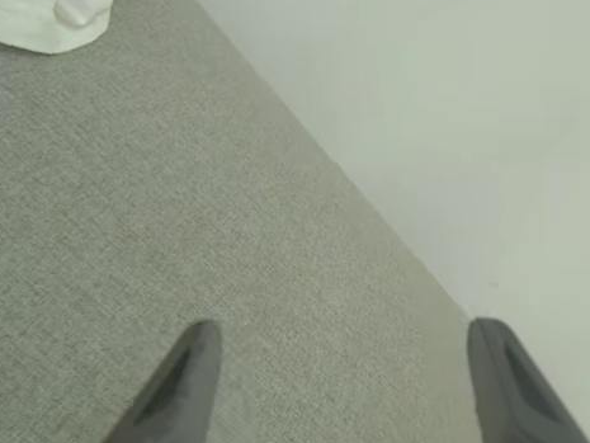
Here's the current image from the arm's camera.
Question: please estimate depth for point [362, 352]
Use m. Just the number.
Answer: 0.314

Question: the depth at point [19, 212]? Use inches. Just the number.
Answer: 8.6

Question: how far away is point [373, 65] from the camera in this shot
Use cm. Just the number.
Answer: 62.2

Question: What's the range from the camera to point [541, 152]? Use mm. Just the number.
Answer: 621

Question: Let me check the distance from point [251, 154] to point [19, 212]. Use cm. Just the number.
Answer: 16.6

